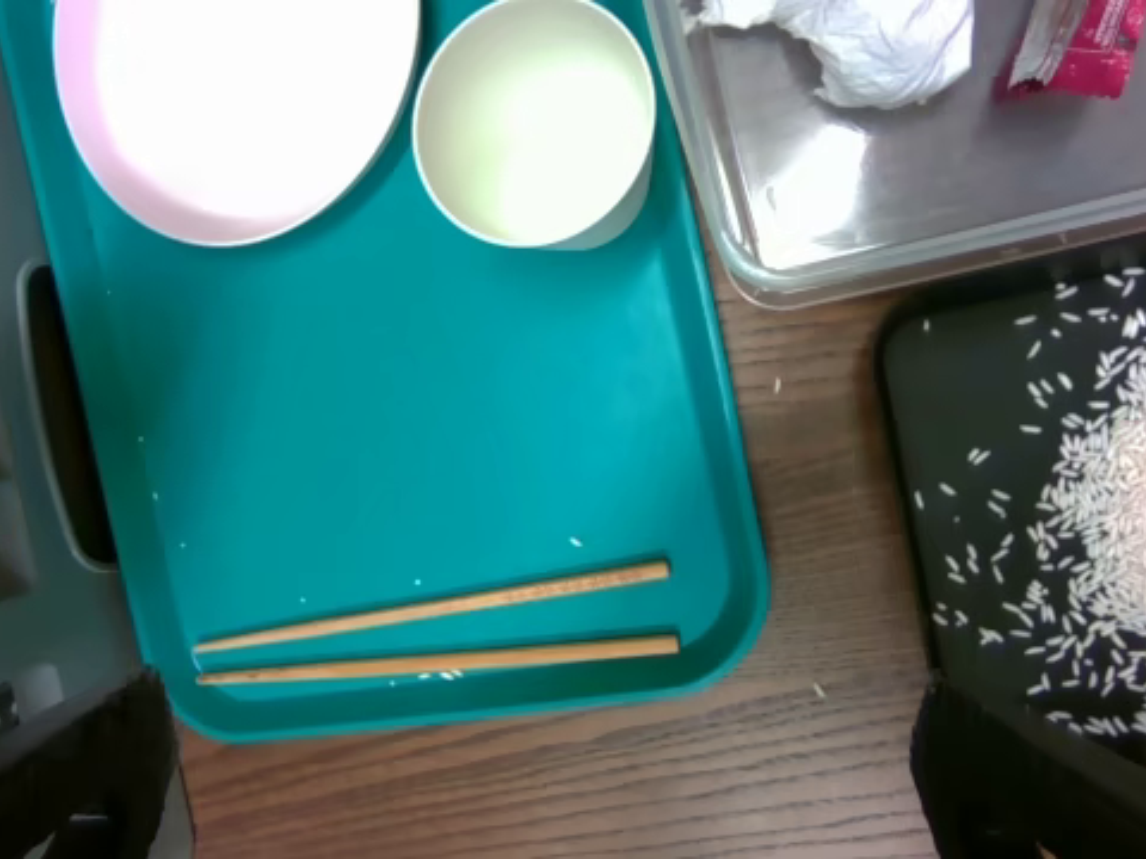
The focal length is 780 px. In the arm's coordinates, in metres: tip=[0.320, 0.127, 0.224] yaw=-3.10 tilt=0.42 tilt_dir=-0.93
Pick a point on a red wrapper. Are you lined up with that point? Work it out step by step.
Red wrapper: at (1075, 58)
Where the gripper would land: (681, 463)
Offset right in the picture ≈ 0.118 m
Offset up in the picture ≈ 0.133 m
Picture right, in the arm's axes = (cos(yaw), sin(yaw)) = (cos(-3.10), sin(-3.10)) = (-0.999, -0.042)
Picture up, in the arm's axes = (-sin(yaw), cos(yaw)) = (0.042, -0.999)
Move = offset right × picture right + offset up × picture up = 0.118 × (-0.999, -0.042) + 0.133 × (0.042, -0.999) = (-0.112, -0.138) m
New position = tip + move = (0.320, 0.127) + (-0.112, -0.138) = (0.208, -0.011) m
Length of the move = √((-0.112)² + (-0.138)²) = 0.178 m
Lined up (within 0.02 m)? 0.178 ≥ 0.02, so no
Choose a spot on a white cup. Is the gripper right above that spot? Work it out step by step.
White cup: at (538, 103)
Where the gripper would land: (681, 463)
Offset right in the picture ≈ -0.040 m
Offset up in the picture ≈ 0.122 m
Picture right, in the arm's axes = (cos(yaw), sin(yaw)) = (cos(-3.10), sin(-3.10)) = (-0.999, -0.042)
Picture up, in the arm's axes = (-sin(yaw), cos(yaw)) = (0.042, -0.999)
Move = offset right × picture right + offset up × picture up = -0.040 × (-0.999, -0.042) + 0.122 × (0.042, -0.999) = (0.045, -0.120) m
New position = tip + move = (0.320, 0.127) + (0.045, -0.120) = (0.365, 0.007) m
Length of the move = √(0.045² + (-0.120)²) = 0.128 m
Lined up (within 0.02 m)? 0.128 ≥ 0.02, so no
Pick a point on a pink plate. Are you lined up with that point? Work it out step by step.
Pink plate: at (230, 96)
Where the gripper would land: (681, 463)
Offset right in the picture ≈ -0.207 m
Offset up in the picture ≈ 0.163 m
Picture right, in the arm's axes = (cos(yaw), sin(yaw)) = (cos(-3.10), sin(-3.10)) = (-0.999, -0.042)
Picture up, in the arm's axes = (-sin(yaw), cos(yaw)) = (0.042, -0.999)
Move = offset right × picture right + offset up × picture up = -0.207 × (-0.999, -0.042) + 0.163 × (0.042, -0.999) = (0.214, -0.154) m
New position = tip + move = (0.320, 0.127) + (0.214, -0.154) = (0.534, -0.027) m
Length of the move = √(0.214² + (-0.154)²) = 0.264 m
Lined up (within 0.02 m)? 0.264 ≥ 0.02, so no
